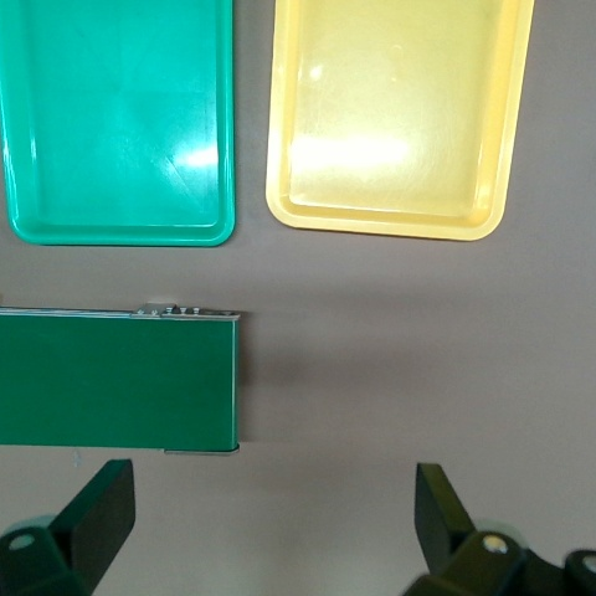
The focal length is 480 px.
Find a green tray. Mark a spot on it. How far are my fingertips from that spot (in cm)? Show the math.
Where the fingertips would meet: at (279, 474), depth ≈ 16.4 cm
Green tray: at (116, 87), depth ≈ 53.0 cm
Forward = object depth - fingertip depth = 53.0 - 16.4 = 36.6 cm
Right of the fingertips ≈ -20.6 cm
Down from the fingertips ≈ -29.6 cm
Distance = √(forward² + right² + down²) = √(36.6² + (-20.6)² + (-29.6)²) = 51.4 cm
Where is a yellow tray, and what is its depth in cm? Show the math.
Location: (397, 92)
Edges: (270, 107), (516, 121)
Size in the image = √((516 - 270)² + (121 - 107)²) = 246 px
True size ≈ 26.6 cm
Distance = focal length · true size / size in the image = 480 · 26.6 / 246 = 51.9 cm
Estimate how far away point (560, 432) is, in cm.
60.8
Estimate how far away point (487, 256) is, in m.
0.57
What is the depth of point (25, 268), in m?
0.56
